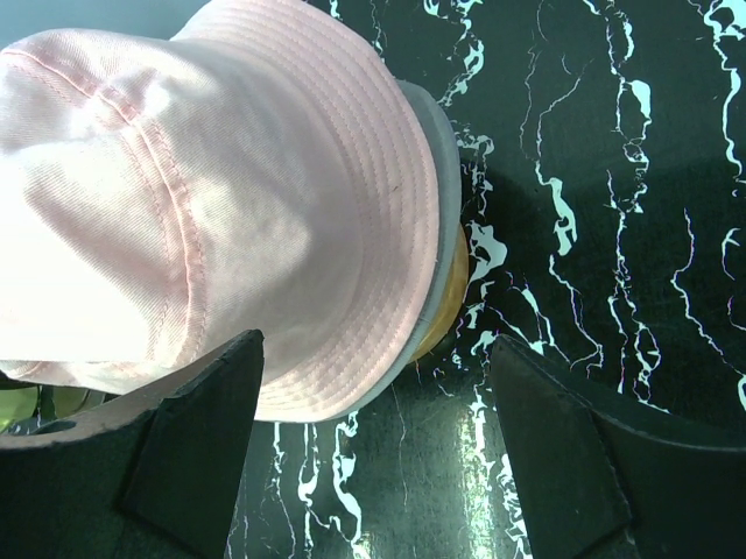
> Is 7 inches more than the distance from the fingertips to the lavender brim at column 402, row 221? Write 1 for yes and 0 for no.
1
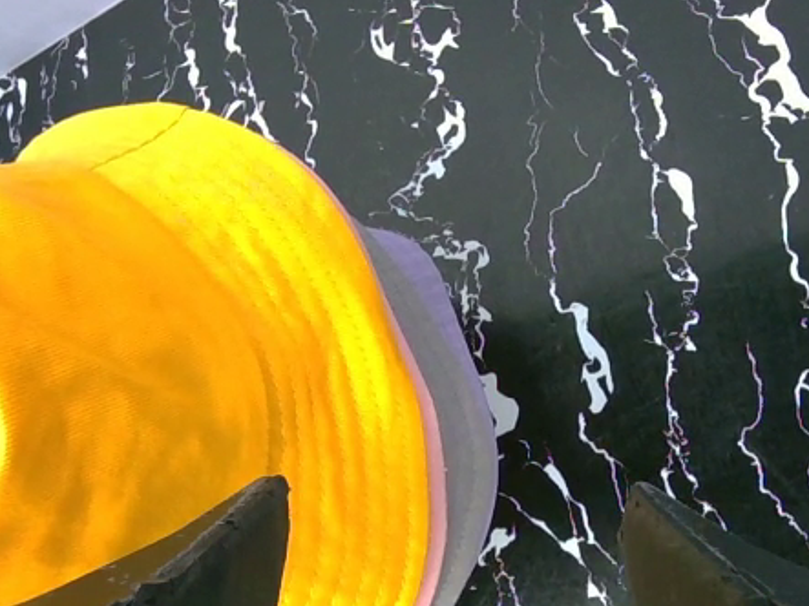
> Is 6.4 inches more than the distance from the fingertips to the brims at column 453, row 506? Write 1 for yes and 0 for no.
1
